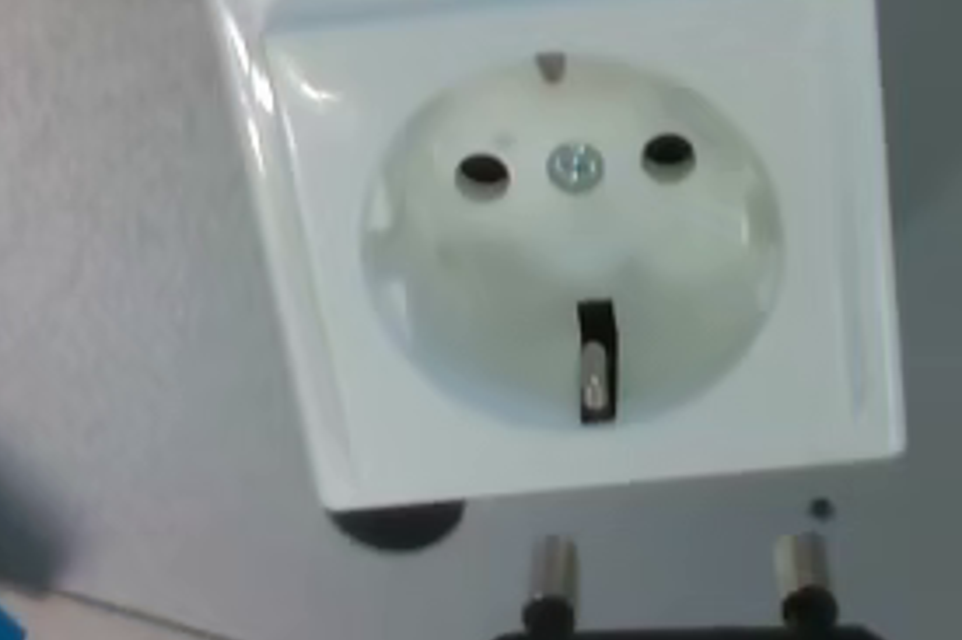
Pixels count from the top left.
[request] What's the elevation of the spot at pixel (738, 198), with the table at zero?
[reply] Its height is 4.0 cm.
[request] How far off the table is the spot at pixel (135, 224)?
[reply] Its height is 0.0 cm.
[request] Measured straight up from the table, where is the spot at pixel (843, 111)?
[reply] Its height is 4.8 cm.
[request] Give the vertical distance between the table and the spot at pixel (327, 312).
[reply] Its height is 4.8 cm.
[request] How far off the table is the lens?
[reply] The camera is at 22.4 cm.
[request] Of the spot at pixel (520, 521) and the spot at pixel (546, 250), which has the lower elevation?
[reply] It's the spot at pixel (520, 521).
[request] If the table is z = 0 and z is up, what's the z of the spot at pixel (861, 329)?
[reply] It's 4.8 cm up.
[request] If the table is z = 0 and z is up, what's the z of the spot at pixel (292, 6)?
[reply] Its height is 4.8 cm.
